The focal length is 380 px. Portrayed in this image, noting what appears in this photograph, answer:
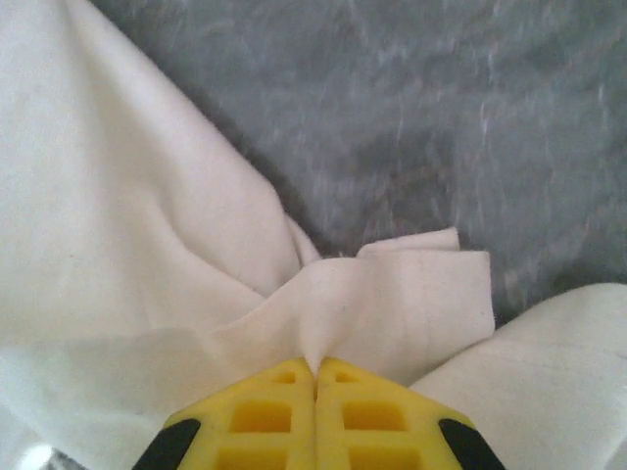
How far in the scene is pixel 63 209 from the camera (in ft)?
0.386

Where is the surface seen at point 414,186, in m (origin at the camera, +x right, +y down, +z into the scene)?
(0.027, -0.013, 0.106)

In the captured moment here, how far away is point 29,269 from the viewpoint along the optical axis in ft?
0.394

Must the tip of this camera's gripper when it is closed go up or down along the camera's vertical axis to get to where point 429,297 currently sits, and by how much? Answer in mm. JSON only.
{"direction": "up", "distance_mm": 18}

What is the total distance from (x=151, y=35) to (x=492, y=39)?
0.096 m

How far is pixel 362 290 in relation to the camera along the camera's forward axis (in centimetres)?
10.3

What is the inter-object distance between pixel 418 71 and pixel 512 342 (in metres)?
0.074

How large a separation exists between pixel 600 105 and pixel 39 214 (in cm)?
16.2

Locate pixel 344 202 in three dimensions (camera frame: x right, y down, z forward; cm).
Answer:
(0.8, -0.9, 11.1)

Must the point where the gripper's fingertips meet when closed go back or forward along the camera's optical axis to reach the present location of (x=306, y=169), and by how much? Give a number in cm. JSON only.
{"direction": "forward", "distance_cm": 1.8}

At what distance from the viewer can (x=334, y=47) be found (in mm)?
104

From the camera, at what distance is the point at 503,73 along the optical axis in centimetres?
9.7

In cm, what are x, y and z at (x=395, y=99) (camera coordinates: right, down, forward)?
(2.1, -3.6, 10.3)

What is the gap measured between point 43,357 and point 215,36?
112 millimetres

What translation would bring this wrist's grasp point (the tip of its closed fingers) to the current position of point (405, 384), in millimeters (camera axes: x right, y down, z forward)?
(23, 6, 10)

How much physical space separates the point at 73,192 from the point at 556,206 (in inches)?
5.46

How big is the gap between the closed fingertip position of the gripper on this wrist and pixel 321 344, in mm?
8

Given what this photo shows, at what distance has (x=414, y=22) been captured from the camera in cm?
9.9

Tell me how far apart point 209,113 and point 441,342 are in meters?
0.093

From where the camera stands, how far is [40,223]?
11.9 cm

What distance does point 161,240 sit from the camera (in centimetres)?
11.4

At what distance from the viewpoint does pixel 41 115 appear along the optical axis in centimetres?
11.7
